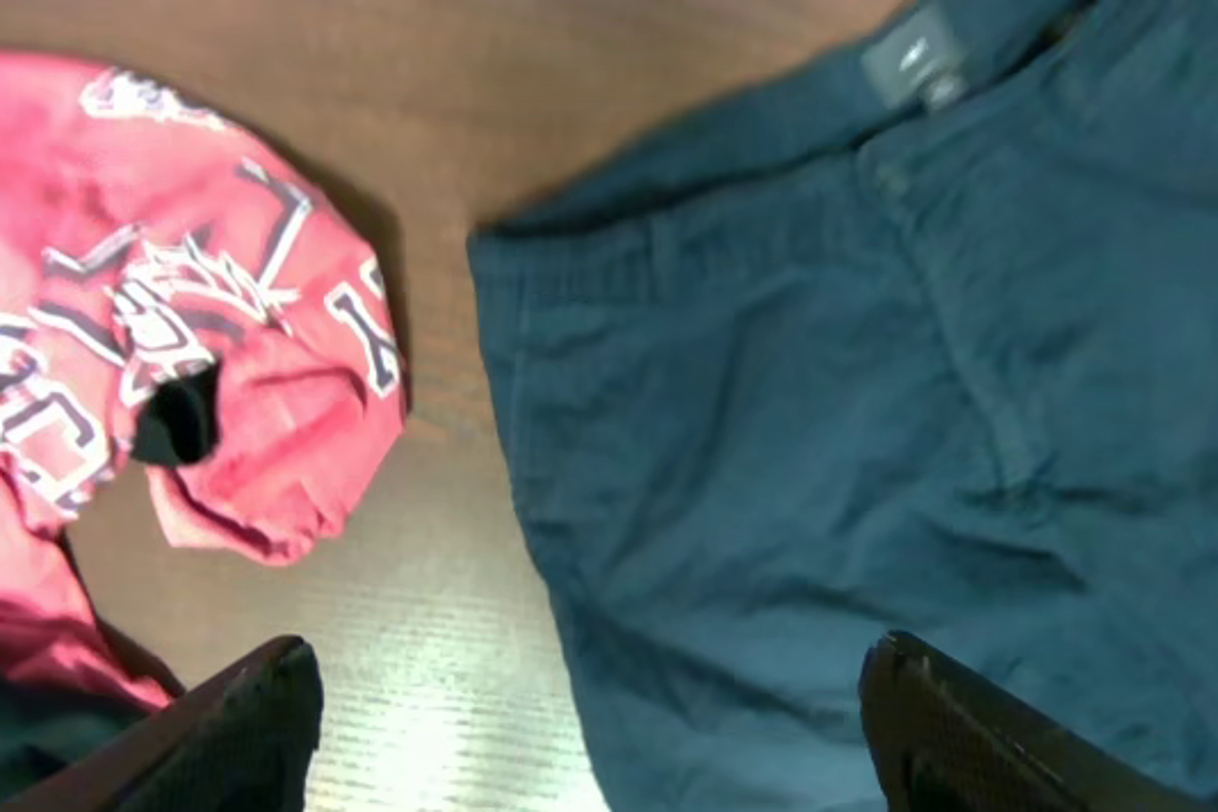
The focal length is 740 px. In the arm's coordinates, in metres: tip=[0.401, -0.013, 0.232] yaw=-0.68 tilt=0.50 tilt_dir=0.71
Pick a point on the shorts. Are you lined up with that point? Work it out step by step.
Shorts: at (954, 411)
Spot straight below the gripper: (537, 503)
Error right in the picture ≈ 0.198 m
Error up in the picture ≈ 0.044 m
Picture right, in the arm's axes = (cos(yaw), sin(yaw)) = (cos(-0.68), sin(-0.68)) = (0.778, -0.629)
Picture up, in the arm's axes = (-sin(yaw), cos(yaw)) = (0.629, 0.778)
Move = error right × picture right + error up × picture up = 0.198 × (0.778, -0.629) + 0.044 × (0.629, 0.778) = (0.182, -0.090) m
Goal = tip + move = (0.401, -0.013) + (0.182, -0.090) = (0.583, -0.103) m
Length of the move = √(0.182² + (-0.090)²) = 0.203 m
Lined up (within 0.02 m)? 0.203 ≥ 0.02, so no
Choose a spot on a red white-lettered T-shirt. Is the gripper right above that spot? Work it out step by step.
Red white-lettered T-shirt: at (131, 343)
Spot straight below the gripper: (537, 503)
Error right in the picture ≈ -0.156 m
Error up in the picture ≈ 0.064 m
Picture right, in the arm's axes = (cos(yaw), sin(yaw)) = (cos(-0.68), sin(-0.68)) = (0.778, -0.629)
Picture up, in the arm's axes = (-sin(yaw), cos(yaw)) = (0.629, 0.778)
Move = error right × picture right + error up × picture up = -0.156 × (0.778, -0.629) + 0.064 × (0.629, 0.778) = (-0.081, 0.148) m
Goal = tip + move = (0.401, -0.013) + (-0.081, 0.148) = (0.320, 0.135) m
Length of the move = √((-0.081)² + 0.148²) = 0.169 m
Lined up (within 0.02 m)? 0.169 ≥ 0.02, so no
